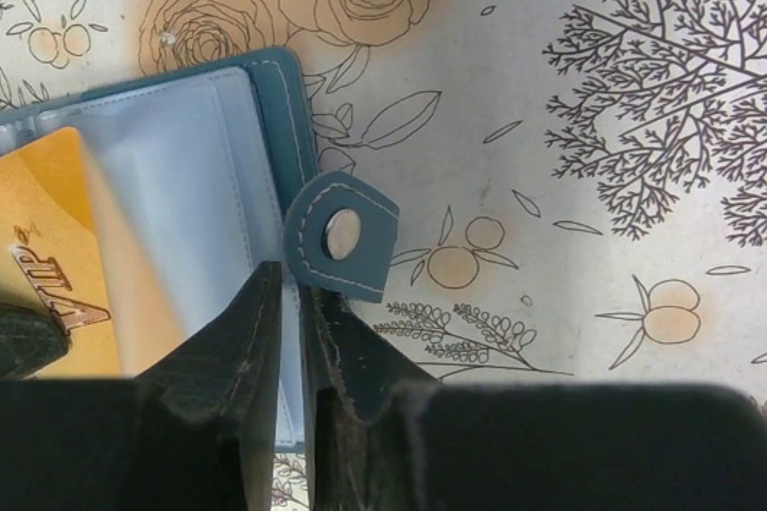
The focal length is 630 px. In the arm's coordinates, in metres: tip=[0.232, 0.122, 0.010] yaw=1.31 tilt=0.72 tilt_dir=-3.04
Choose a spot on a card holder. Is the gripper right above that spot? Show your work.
Card holder: pixel (217, 202)
Going straight down, the gripper lands at: (292, 276)
Gap right in the picture ~ -0.020 m
Gap up in the picture ~ 0.016 m
Picture right, in the arm's axes = (cos(yaw), sin(yaw)) = (cos(1.31), sin(1.31)) = (0.258, 0.966)
Picture up, in the arm's axes = (-sin(yaw), cos(yaw)) = (-0.966, 0.258)
Move = gap right * picture right + gap up * picture up = -0.020 * (0.258, 0.966) + 0.016 * (-0.966, 0.258) = (-0.021, -0.015) m
New position = tip + move = (0.232, 0.122) + (-0.021, -0.015) = (0.211, 0.107) m
Distance to move = sqrt((-0.021)**2 + (-0.015)**2) = 0.026 m
Lined up (within 0.02 m)? 0.026 >= 0.02, so no
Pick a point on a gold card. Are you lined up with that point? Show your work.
Gold card: pixel (0, 230)
Going straight down, the gripper lands at: (292, 276)
Gap right in the picture ~ -0.077 m
Gap up in the picture ~ 0.008 m
Picture right, in the arm's axes = (cos(yaw), sin(yaw)) = (cos(1.31), sin(1.31)) = (0.258, 0.966)
Picture up, in the arm's axes = (-sin(yaw), cos(yaw)) = (-0.966, 0.258)
Move = gap right * picture right + gap up * picture up = -0.077 * (0.258, 0.966) + 0.008 * (-0.966, 0.258) = (-0.028, -0.072) m
New position = tip + move = (0.232, 0.122) + (-0.028, -0.072) = (0.204, 0.050) m
Distance to move = sqrt((-0.028)**2 + (-0.072)**2) = 0.077 m
Lined up (within 0.02 m)? 0.077 >= 0.02, so no
